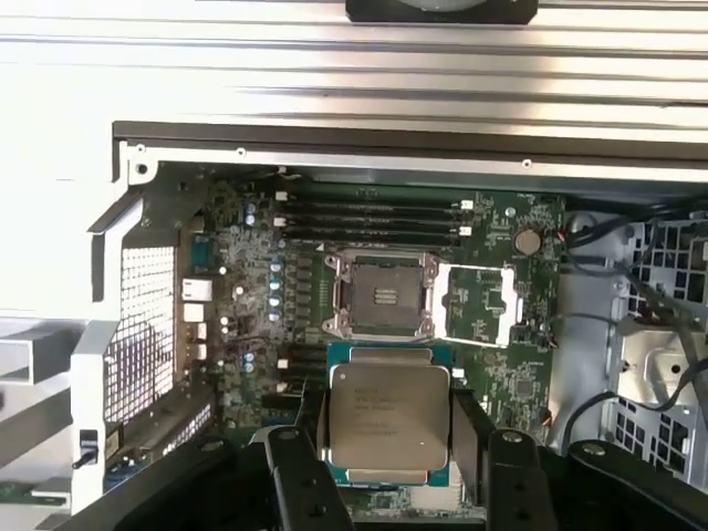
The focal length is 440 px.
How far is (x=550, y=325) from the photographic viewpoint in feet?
1.202

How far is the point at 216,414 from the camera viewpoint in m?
0.378

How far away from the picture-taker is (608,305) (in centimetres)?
37.8

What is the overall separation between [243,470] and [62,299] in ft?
1.264

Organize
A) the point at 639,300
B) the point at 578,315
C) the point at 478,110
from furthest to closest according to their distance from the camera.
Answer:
the point at 578,315
the point at 639,300
the point at 478,110

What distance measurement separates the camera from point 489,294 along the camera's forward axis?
14.40 inches

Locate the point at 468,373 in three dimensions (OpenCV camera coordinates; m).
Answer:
(0.096, 0.087, 0.371)

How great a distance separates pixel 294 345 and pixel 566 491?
11.07 inches

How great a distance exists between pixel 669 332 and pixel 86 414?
0.351 metres

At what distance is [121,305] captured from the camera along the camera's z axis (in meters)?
0.238

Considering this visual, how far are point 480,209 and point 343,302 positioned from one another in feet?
0.449

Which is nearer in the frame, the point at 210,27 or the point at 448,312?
the point at 210,27

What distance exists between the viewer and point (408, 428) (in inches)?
6.17

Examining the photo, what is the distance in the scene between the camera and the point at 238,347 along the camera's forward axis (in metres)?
0.372

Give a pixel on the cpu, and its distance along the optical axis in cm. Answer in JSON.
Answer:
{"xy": [387, 415], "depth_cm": 15.8}

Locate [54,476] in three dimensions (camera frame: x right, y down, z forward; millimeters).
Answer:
(-282, 193, 406)

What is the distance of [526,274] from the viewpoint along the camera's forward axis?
0.364m

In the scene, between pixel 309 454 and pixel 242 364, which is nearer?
pixel 309 454
